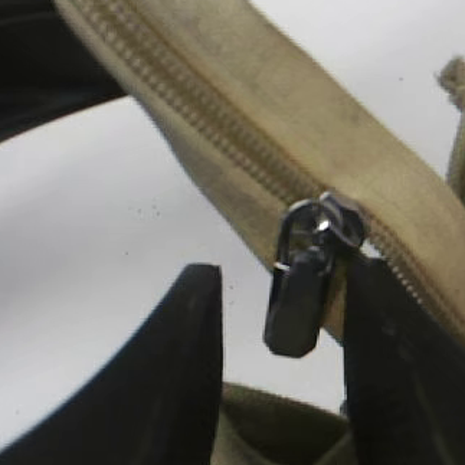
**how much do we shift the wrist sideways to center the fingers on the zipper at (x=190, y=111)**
left by 1.4 centimetres

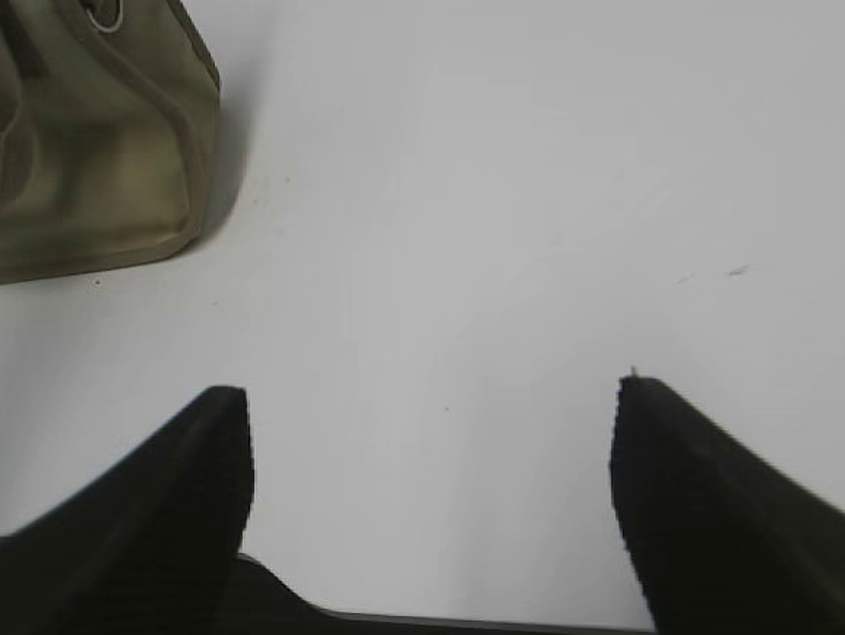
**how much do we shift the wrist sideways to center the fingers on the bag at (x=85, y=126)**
left by 18.4 centimetres

